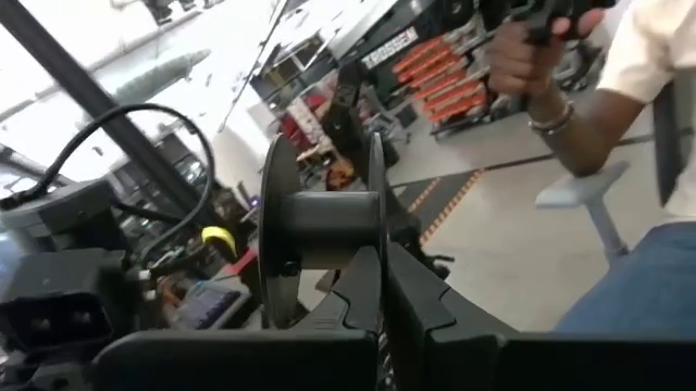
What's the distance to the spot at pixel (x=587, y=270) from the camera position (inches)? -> approximately 56.6 inches
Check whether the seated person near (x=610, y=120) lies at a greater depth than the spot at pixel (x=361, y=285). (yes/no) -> yes
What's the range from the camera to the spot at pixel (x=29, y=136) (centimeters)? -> approximately 338.4 centimeters
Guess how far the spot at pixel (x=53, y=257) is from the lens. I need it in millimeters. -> approximately 194 millimeters
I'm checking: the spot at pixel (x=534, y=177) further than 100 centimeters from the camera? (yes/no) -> yes
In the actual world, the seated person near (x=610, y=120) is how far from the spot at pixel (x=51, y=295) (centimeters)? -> approximately 87.3 centimeters
